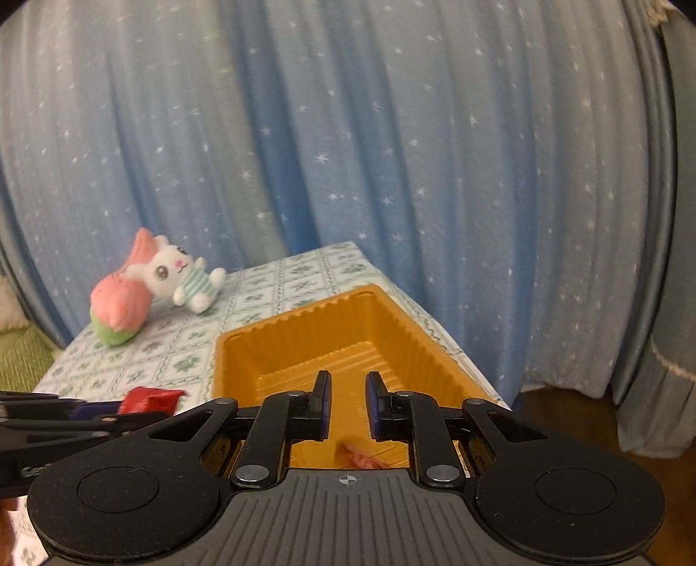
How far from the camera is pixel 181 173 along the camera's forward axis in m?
0.749

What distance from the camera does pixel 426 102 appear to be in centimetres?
64.2

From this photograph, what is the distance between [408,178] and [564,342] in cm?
80.5

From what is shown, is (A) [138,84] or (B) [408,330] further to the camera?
(A) [138,84]

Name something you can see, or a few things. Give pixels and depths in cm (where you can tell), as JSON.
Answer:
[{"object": "tray", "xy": [296, 317], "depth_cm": 39.1}, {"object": "red packet", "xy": [148, 399]}, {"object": "small pink-red snack", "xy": [361, 457], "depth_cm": 25.9}]

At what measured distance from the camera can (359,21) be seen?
57.6cm

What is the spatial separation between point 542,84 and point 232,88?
772 mm

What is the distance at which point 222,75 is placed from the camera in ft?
1.858

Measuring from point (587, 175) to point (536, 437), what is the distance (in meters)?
0.976

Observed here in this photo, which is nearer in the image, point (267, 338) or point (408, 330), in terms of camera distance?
point (408, 330)

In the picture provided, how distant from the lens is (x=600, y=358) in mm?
896

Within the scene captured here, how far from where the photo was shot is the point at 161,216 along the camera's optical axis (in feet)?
2.620

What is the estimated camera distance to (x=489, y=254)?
777 millimetres

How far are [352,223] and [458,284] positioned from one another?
33.5cm

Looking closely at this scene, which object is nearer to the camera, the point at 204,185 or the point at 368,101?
the point at 368,101

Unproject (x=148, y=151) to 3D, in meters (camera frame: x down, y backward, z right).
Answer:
(-0.408, -0.699, -0.538)

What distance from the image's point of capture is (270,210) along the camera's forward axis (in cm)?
73.1

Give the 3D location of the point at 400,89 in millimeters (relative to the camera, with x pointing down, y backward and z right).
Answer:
(-497, -640, 126)
